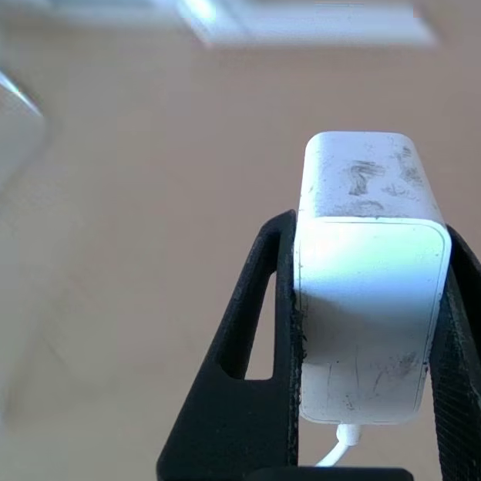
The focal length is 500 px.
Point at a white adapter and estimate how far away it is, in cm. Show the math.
Position in the image: (371, 239)
Opposite edges: (294, 278), (445, 278)
Span in pixels = 445 - 294 = 151 px
Physical span ≈ 3.0 cm
Depth = focal length × physical span / span in pixels = 500 × 3.0 / 151 = 9.9 cm
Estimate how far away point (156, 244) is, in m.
0.277
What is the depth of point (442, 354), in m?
0.100
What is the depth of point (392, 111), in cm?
35.5
